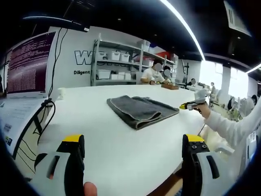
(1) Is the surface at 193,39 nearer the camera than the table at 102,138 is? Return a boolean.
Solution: false
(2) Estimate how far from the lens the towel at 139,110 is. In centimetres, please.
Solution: Somewhere near 42 cm.
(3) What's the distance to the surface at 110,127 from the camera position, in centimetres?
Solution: Maybe 32 cm.
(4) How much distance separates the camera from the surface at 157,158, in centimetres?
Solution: Depth: 19 cm.
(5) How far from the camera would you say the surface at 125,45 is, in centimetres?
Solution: Close to 228 cm.
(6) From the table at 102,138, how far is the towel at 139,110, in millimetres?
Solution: 230 mm
